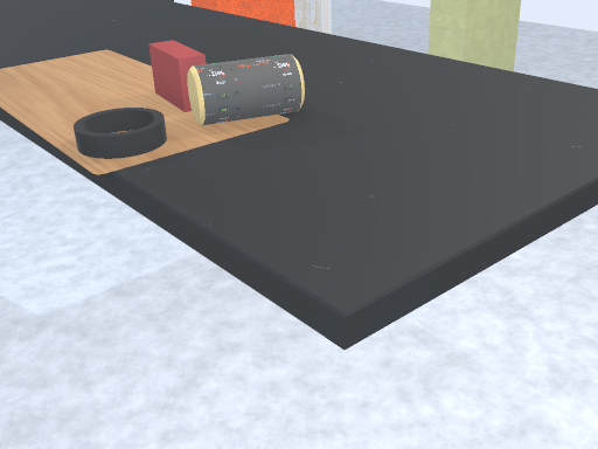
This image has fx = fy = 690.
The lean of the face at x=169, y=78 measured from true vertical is 0 degrees.
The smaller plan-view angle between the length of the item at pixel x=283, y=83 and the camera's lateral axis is 20 degrees.
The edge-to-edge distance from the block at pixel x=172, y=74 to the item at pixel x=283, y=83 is 0.020 metres.
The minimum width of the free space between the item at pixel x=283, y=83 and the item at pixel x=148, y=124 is 0.039 metres.
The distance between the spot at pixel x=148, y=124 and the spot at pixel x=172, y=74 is 0.098 metres.
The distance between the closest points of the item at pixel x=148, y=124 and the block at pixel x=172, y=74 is 0.063 metres.
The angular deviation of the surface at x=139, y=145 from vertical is 0 degrees.
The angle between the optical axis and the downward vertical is 63 degrees.
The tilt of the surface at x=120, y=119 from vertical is 0 degrees.
